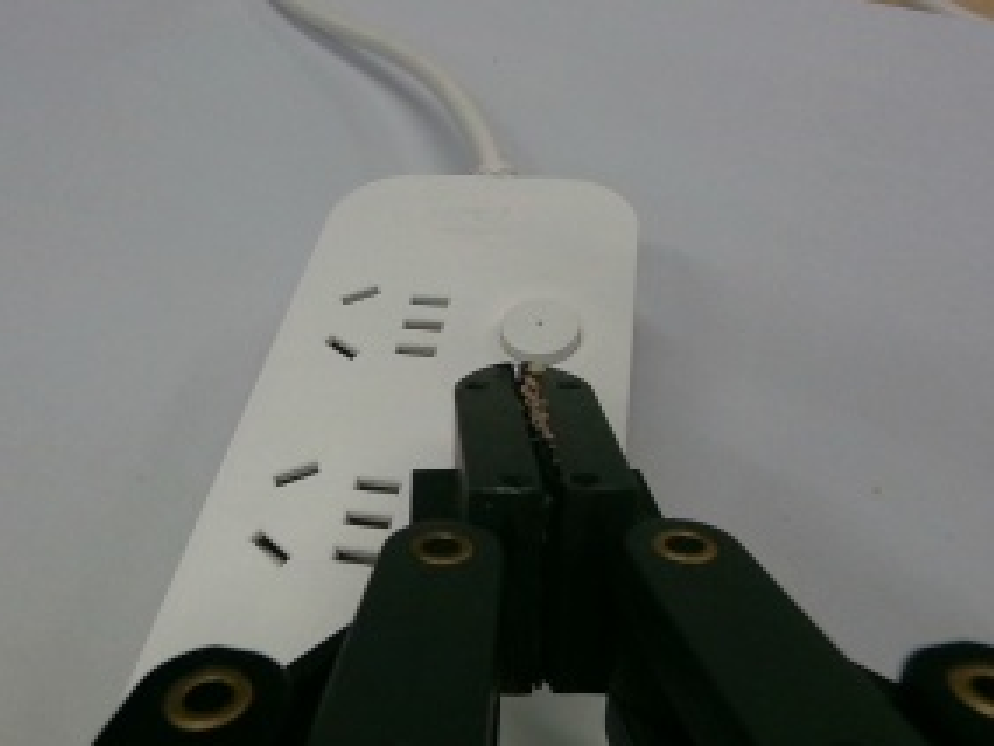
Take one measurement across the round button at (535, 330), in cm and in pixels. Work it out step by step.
Physical size: about 1.4 cm
Edge pixels: (502, 330), (579, 330)
Size in pixels = 579 - 502 = 77 px
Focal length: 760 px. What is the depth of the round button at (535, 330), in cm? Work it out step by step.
Distance = focal length * physical size / size in pixels = 760 * 1.4 / 77 = 13.8 cm
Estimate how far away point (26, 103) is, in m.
0.297
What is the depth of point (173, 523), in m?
0.161
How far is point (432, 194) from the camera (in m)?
0.171
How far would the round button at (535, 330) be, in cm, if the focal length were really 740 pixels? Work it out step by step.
Distance = focal length * physical size / size in pixels = 740 * 1.4 / 77 = 13.5 cm
